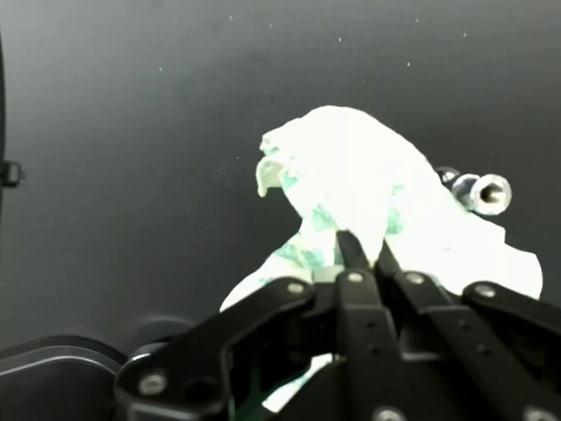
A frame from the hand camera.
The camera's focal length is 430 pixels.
Q: Okay, point [504, 31] versus point [469, 360]: which one's closer to the camera?
A: Point [469, 360]
Q: Kindly provide the distance between point [86, 214] and point [104, 20].
A: 157 millimeters
Q: How far away from the viewer does point [192, 335] sit?
A: 99 millimeters
Q: Point [104, 20] is how far from the camera?
A: 316 millimeters
Q: the depth at point [86, 214]?
A: 369 millimeters
Q: How far away does point [224, 262] sit from the point where this was shot?
A: 388 millimeters
Q: From this vantage point, how far off is point [475, 134]?
A: 352 millimeters
Q: what is distance between point [224, 262] and point [192, 335]
A: 291 millimeters
